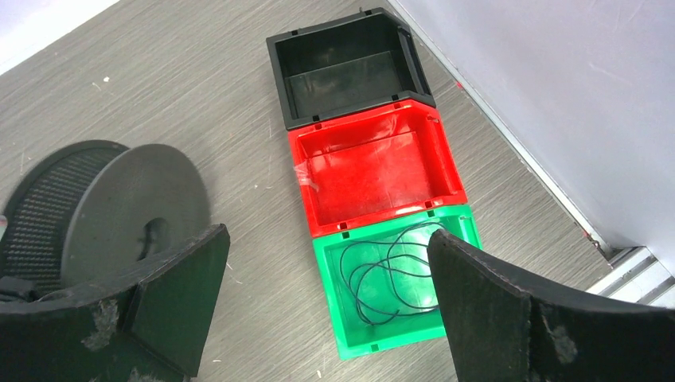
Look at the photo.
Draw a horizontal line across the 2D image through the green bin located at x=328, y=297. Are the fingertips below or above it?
The fingertips appear above the green bin located at x=328, y=297 in the 2D image.
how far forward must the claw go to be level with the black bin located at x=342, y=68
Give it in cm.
Still 35.2 cm.
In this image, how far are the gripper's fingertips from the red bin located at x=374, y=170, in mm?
approx 300 mm
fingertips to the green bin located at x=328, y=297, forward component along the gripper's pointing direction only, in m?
The green bin located at x=328, y=297 is 0.059 m ahead.
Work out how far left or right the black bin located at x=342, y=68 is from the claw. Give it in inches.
Roughly 0.7 in right for the black bin located at x=342, y=68.
